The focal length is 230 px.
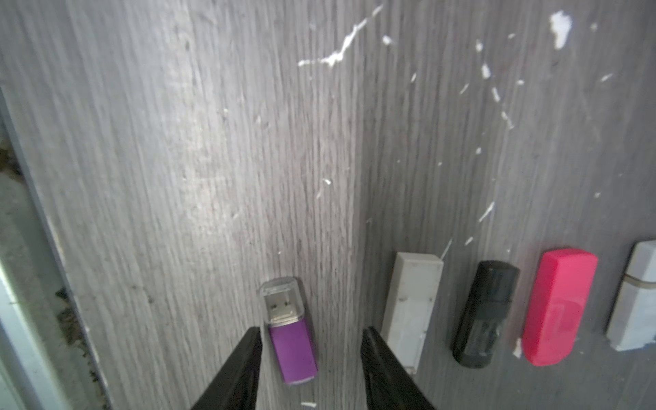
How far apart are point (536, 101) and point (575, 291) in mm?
81

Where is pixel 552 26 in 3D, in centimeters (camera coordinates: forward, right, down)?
(8.0, 8.2, -5.8)

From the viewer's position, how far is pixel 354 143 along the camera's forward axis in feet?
0.281

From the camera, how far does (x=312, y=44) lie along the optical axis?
77 mm

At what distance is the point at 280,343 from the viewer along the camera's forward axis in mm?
97

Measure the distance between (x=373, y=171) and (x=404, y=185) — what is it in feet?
0.046

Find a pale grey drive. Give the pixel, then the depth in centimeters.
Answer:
(413, 309), 10.1 centimeters

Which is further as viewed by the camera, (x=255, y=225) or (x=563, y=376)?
(x=563, y=376)

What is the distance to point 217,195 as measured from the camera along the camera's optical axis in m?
0.087

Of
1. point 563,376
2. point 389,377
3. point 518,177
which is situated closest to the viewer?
point 389,377

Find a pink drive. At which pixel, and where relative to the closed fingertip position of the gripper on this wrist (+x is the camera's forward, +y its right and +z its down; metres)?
[559, 305], offset (0.008, 0.109, -0.009)

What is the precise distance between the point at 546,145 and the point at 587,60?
2.9 cm

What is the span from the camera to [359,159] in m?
0.087

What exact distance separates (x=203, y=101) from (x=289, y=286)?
0.073 metres

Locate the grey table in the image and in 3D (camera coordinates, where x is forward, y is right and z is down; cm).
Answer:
(177, 177), at (8.5, -5.1, -1.0)

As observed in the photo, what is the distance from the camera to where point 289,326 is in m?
0.096

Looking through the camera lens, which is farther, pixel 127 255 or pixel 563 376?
pixel 563 376

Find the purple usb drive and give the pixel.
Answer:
(292, 350)

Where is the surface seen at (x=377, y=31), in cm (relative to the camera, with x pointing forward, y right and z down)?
(7.7, 2.0, -5.5)

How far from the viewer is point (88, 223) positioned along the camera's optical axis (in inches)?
3.42

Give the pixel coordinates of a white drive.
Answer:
[636, 295]

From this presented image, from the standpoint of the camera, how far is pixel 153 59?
7.5 cm

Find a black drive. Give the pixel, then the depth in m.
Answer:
(484,312), 0.102 m
